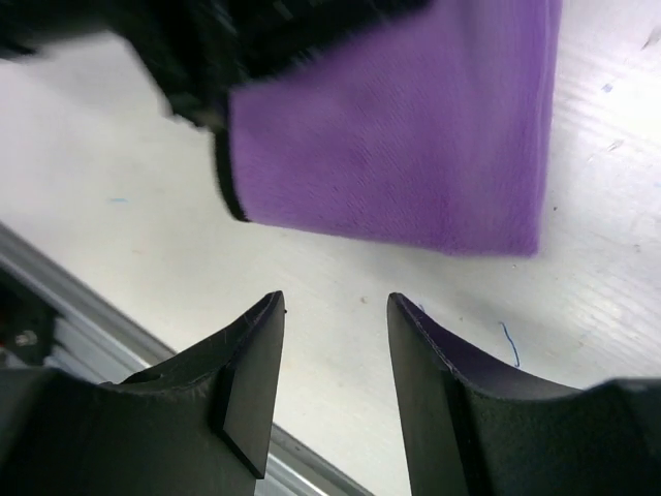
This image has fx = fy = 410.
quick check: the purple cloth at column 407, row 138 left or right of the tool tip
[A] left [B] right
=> [B] right
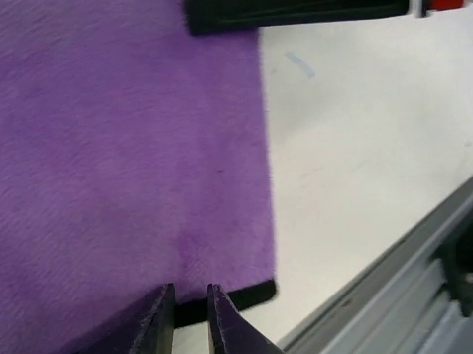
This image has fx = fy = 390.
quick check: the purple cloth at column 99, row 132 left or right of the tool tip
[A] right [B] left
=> [B] left
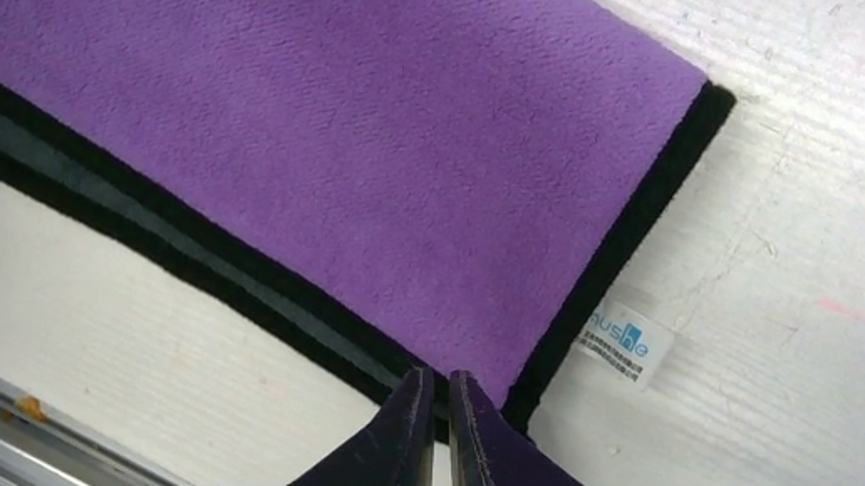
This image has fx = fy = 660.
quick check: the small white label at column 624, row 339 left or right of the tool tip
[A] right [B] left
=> [A] right
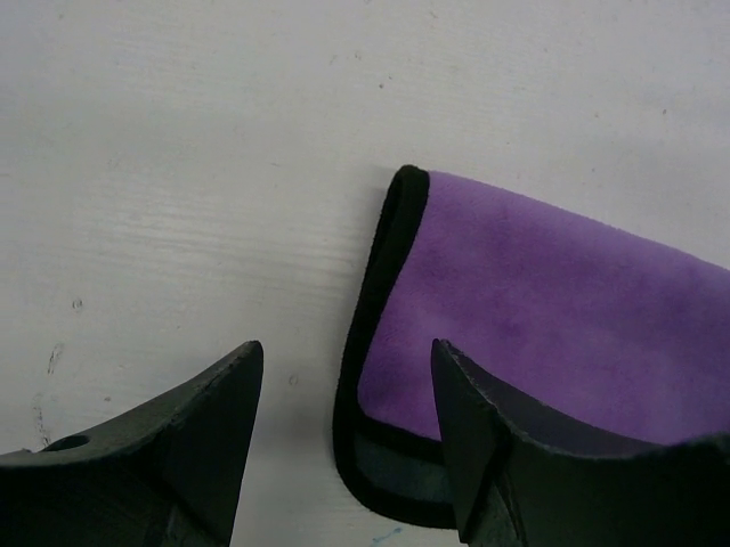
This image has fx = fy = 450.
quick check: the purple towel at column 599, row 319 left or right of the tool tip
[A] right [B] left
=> [A] right
